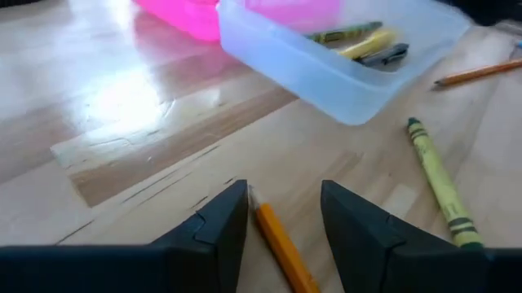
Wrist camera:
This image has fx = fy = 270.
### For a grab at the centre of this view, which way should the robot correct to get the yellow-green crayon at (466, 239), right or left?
right

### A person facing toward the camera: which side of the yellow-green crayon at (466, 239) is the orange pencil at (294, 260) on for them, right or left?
right

